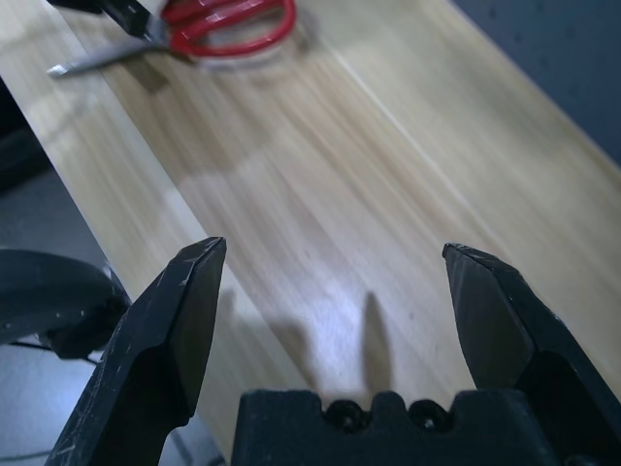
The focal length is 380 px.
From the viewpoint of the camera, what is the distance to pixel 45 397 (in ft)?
2.342

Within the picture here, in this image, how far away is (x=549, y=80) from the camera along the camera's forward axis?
0.239 meters

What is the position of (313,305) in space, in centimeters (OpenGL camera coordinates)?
(0.5, -3.9, -20.6)

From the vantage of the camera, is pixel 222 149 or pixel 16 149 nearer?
pixel 222 149

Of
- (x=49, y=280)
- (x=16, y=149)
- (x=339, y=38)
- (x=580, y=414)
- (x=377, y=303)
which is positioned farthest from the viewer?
(x=16, y=149)

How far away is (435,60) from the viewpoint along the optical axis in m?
0.256

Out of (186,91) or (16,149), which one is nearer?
(186,91)

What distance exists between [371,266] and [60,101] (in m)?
0.222

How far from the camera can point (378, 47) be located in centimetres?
26.0

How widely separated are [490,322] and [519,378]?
0.66 inches

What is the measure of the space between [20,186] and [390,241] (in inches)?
35.64

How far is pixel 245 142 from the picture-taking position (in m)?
0.238

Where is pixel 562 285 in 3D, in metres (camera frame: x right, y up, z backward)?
(0.140, -0.029, -0.207)

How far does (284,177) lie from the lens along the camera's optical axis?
0.755 feet

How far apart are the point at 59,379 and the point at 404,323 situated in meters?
0.773

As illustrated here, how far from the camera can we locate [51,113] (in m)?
0.243

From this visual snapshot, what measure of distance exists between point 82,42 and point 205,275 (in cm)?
24.0

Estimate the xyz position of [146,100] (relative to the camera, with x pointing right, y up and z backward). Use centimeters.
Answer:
(-10.3, 8.5, -24.8)

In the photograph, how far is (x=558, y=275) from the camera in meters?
0.209

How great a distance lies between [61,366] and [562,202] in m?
0.848

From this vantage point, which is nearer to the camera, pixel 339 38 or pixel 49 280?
pixel 339 38

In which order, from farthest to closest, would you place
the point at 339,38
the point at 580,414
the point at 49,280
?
the point at 49,280 > the point at 339,38 > the point at 580,414

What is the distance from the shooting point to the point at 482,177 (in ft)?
0.749
